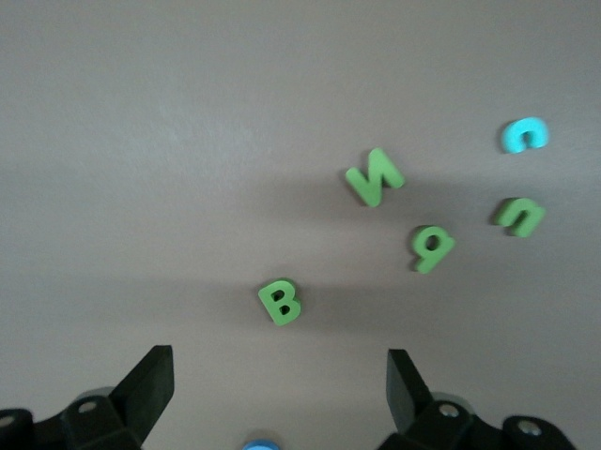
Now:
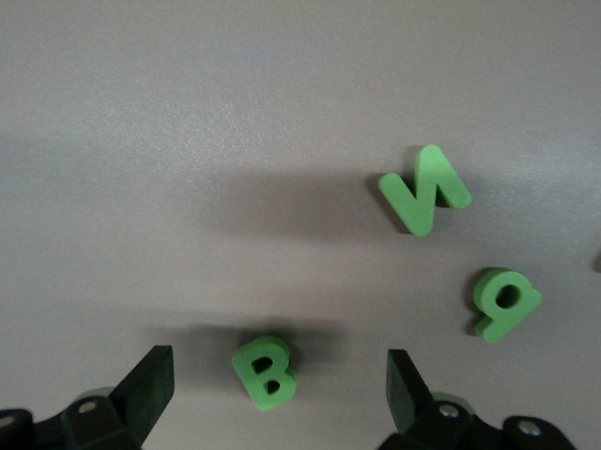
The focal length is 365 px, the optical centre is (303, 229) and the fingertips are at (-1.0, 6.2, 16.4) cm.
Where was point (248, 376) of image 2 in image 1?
[269, 304]
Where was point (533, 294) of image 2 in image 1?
[449, 240]
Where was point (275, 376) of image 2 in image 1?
[286, 302]
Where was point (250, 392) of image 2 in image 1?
[270, 314]
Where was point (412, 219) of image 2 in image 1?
[368, 197]
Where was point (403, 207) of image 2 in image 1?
[361, 190]
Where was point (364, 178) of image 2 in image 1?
[336, 172]
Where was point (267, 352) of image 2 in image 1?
[280, 286]
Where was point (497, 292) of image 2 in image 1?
[425, 240]
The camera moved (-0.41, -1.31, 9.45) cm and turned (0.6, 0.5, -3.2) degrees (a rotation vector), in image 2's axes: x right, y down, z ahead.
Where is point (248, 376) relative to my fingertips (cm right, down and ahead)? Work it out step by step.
Same point in image 1: (269, 304)
Lens distortion: small
Without the rotation = (269, 304) rotated by (-0.6, -0.5, 3.2) degrees = (261, 306)
Parallax in y = 306 - 376 = -70 px
Pixels from centre = 306 - 229 = 77 px
Depth = (focal length × move down - pixels from centre × move ahead) / parallax = (365 × (-1.31) - 77 × 9.45) / (-70) = (-478.15 - 727.65) / (-70) = -1205.8 / (-70) = 17.2 cm
Right of the camera = (x - centre x) × depth / focal length = (248 - 303) × 17.2 / 365 = -2.6 cm
Down from the camera = (y - centre y) × depth / focal length = (376 - 229) × 17.2 / 365 = 6.9 cm
Offset = (right, down, depth) - fingertips = (-2.6, 6.9, 17.2) - (-1.0, 6.2, 16.4) = (-1.6, 0.7, 0.8) cm
Between the fingers? maybe
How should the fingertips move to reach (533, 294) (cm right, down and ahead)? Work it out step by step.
Same point in image 1: (449, 240)
Lens distortion: small
Without the rotation = (449, 240) rotated by (-0.6, -0.5, 3.2) degrees = (444, 252)
Parallax in x = 444 - 533 = -89 px
Pixels from centre = 444 - 303 = 141 px
Depth = (focal length × move right - pixels from centre × move ahead) / parallax = (365 × (-0.41) - 141 × 9.45) / (-89) = (-149.65 - 1332.45) / (-89) = -1482.1 / (-89) = 16.7 cm
Right of the camera = (x - centre x) × depth / focal length = (533 - 303) × 16.7 / 365 = 10.5 cm
Down from the camera = (y - centre y) × depth / focal length = (294 - 229) × 16.7 / 365 = 3.0 cm
Offset = (right, down, depth) - fingertips = (10.5, 3.0, 16.7) - (-1.0, 6.2, 16.4) = (11.5, -3.2, 0.3) cm
Between the fingers? no
